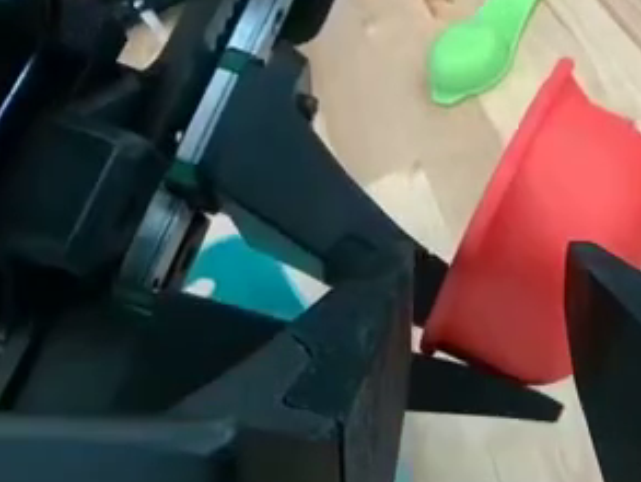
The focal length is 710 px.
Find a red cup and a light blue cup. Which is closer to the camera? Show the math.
Red cup: at (576, 191), depth ~ 12.7 cm
Light blue cup: at (246, 272), depth ~ 35.2 cm
Comparison: 12.7 < 35.2
Closer: red cup
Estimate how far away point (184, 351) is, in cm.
11.4
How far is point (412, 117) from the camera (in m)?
0.438
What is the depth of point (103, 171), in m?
0.110
